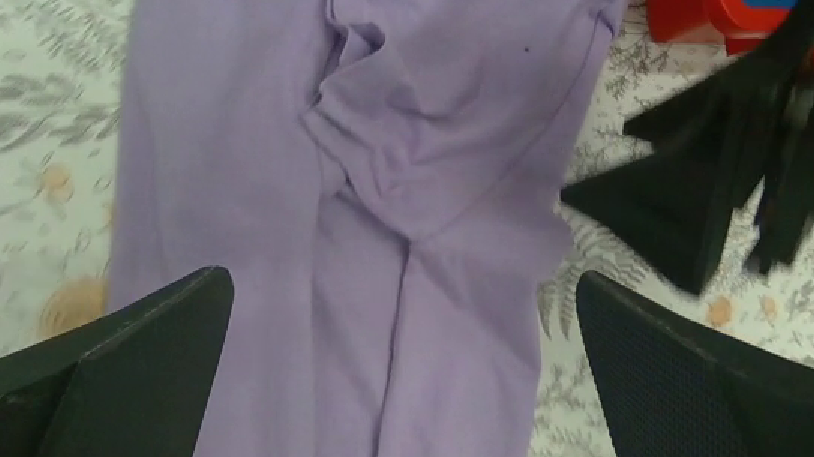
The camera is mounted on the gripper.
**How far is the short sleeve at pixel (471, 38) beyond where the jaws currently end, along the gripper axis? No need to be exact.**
Approximately 0.22 meters.

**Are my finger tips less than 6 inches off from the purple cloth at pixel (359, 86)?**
Nope.

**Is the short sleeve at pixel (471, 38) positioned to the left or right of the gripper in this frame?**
Right.

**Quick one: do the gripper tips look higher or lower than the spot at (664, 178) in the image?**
Lower.

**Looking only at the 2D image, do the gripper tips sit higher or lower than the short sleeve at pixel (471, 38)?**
Lower.

